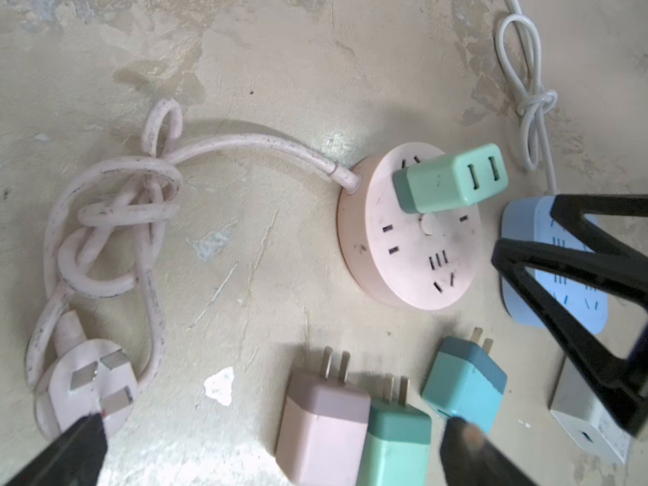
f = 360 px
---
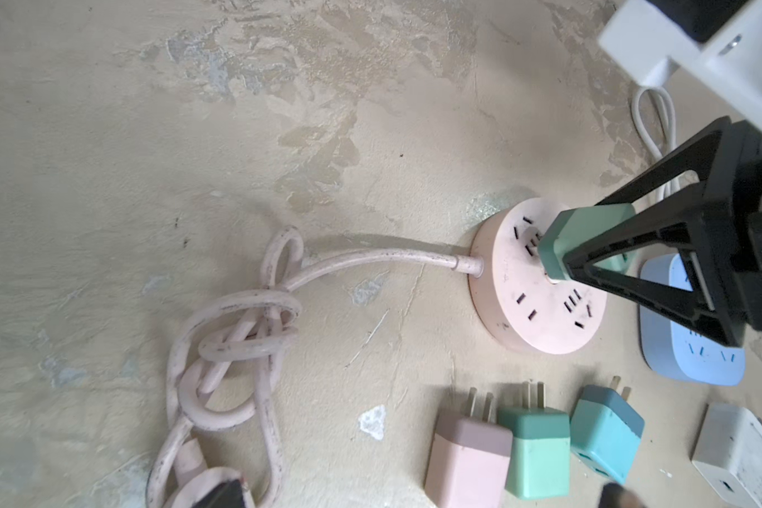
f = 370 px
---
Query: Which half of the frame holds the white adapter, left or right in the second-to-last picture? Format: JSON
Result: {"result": "left"}
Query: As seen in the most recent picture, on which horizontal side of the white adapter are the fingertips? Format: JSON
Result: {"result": "left"}
